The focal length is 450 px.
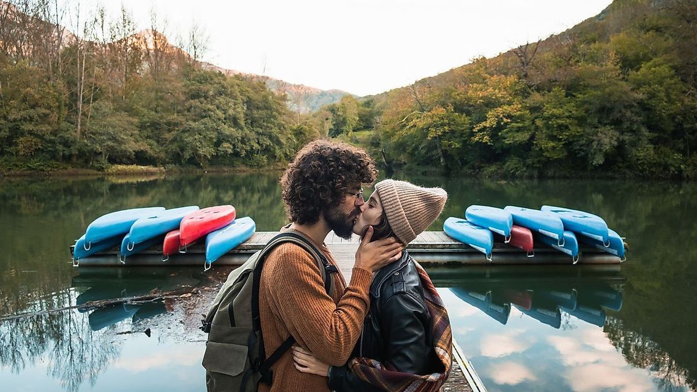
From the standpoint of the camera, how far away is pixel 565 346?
4453 millimetres

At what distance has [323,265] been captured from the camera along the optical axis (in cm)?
132

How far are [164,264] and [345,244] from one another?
2762 millimetres

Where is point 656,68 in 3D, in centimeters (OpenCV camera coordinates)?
(1538, -638, 2270)

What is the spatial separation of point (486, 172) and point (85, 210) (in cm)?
2251

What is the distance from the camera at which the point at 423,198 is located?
4.87 feet

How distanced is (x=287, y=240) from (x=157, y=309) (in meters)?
4.54

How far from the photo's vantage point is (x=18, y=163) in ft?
78.1

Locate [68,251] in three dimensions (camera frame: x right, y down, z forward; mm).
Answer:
(-4858, 958, 7898)

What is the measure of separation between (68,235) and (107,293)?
429 cm

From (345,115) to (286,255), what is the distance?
54581 mm

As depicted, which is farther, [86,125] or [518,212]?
[86,125]

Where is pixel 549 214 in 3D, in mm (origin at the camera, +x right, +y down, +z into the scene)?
(3148, 282, 7113)

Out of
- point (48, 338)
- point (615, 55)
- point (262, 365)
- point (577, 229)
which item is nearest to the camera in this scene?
point (262, 365)

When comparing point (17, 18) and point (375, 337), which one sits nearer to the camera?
point (375, 337)

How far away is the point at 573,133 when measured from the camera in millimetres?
24109

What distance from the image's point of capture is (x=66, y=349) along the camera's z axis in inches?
165

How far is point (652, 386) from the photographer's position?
3.74 metres

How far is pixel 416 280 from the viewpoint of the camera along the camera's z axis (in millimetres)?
1381

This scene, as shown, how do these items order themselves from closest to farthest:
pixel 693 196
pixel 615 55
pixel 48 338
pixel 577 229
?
pixel 48 338 < pixel 577 229 < pixel 693 196 < pixel 615 55

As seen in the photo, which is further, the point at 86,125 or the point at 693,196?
the point at 86,125

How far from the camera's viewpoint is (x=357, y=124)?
55594 millimetres

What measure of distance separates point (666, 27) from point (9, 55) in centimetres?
3743
